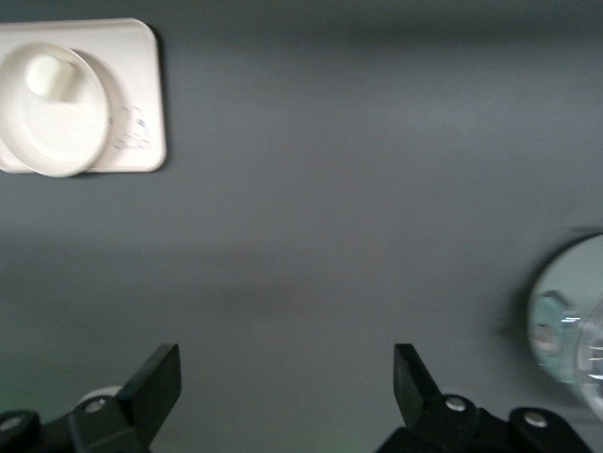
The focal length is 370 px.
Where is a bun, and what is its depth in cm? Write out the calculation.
Pixel: (43, 75)
Edge pixels: (45, 98), (54, 57)
Apparent span = sqrt((54 - 45)**2 + (98 - 57)**2) = 42 px
Real span ~ 6.2 cm
Distance = focal length * real span / apparent span = 370 * 6.2 / 42 = 54.6 cm
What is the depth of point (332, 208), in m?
0.561
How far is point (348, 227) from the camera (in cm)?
56.5
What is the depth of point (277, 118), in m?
0.544
